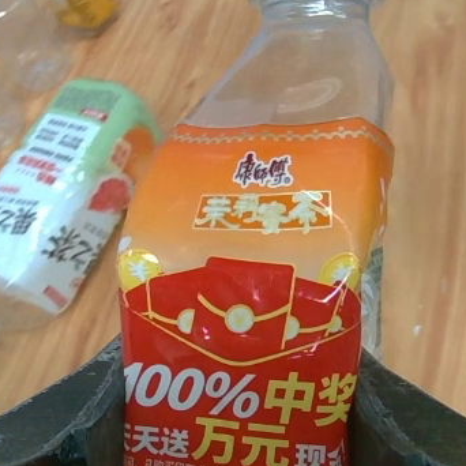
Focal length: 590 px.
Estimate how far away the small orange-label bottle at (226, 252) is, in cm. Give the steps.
Physical size: about 4.3 cm
Endpoints: (122, 242), (365, 267)
Size in pixels = sqrt((365 - 122)^2 + (267 - 242)^2) = 244 px
Distance from the camera = focal length * physical size / size in pixels = 590 * 4.3 / 244 = 10.4 cm
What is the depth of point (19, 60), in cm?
57.0
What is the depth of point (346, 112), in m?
0.11
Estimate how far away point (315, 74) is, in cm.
12.0
